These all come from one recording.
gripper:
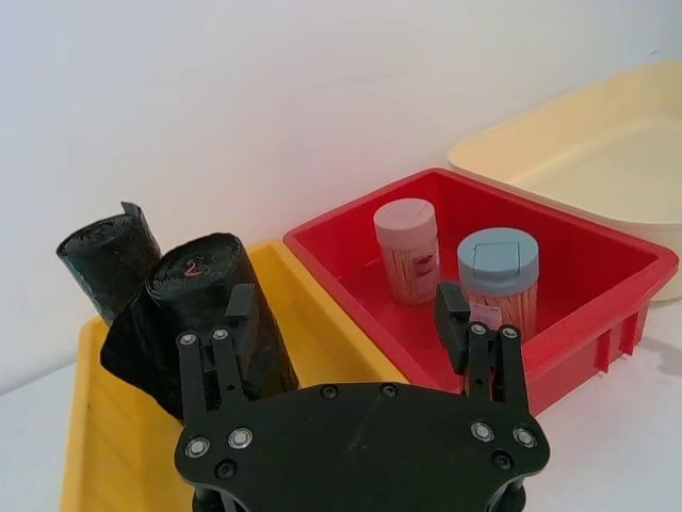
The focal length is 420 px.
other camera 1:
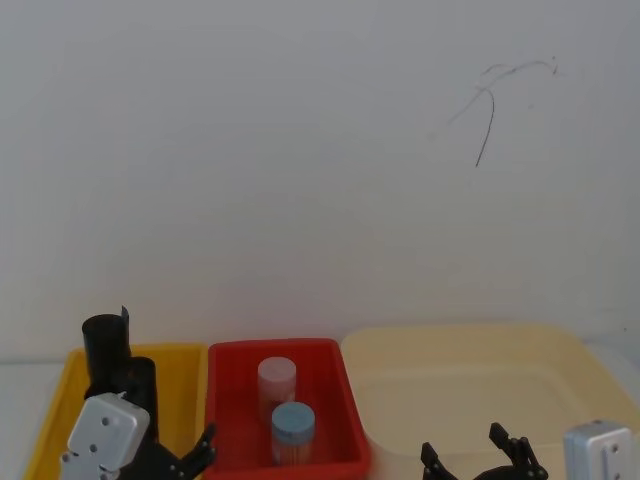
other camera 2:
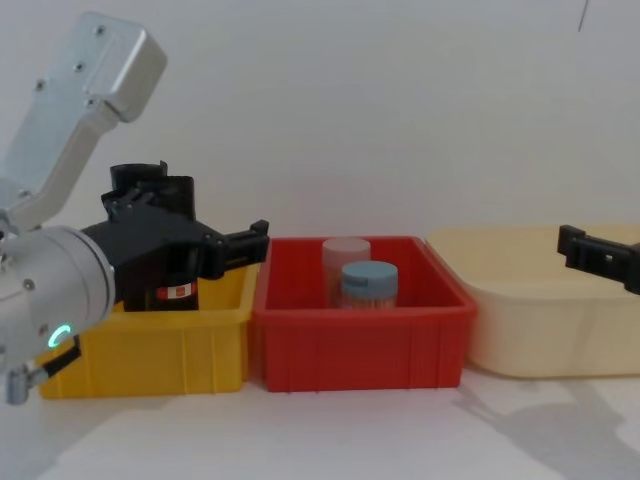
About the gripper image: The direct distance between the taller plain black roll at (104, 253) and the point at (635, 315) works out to 30.1 centimetres.
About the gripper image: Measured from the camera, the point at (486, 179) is 38.1 centimetres away.
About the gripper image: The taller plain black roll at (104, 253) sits 22.0 centimetres from the camera.
